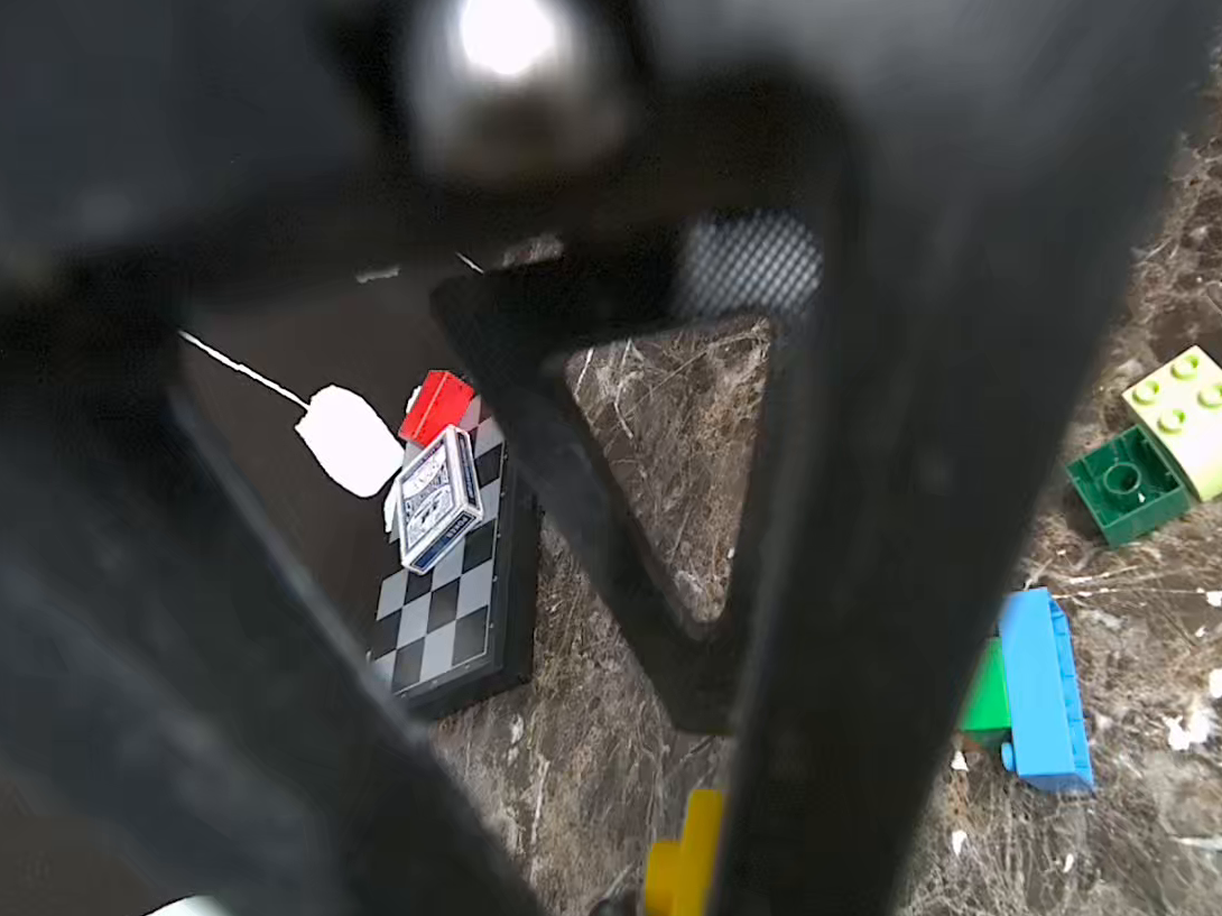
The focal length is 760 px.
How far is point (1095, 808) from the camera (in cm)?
27.5
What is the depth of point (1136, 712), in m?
0.28
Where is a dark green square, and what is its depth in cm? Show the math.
Pixel: (1126, 480)
Endpoints: (1104, 444), (1153, 528)
Apparent span = √((1153 − 1104)² + (528 − 444)²) = 97 px
Actual span ≈ 3.7 cm
Distance from the camera = focal length × actual span ÷ apparent span = 760 × 3.7 ÷ 97 = 29.0 cm
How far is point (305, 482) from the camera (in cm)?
60.1
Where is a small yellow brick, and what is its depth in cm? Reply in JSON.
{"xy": [1193, 410], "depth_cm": 29.2}
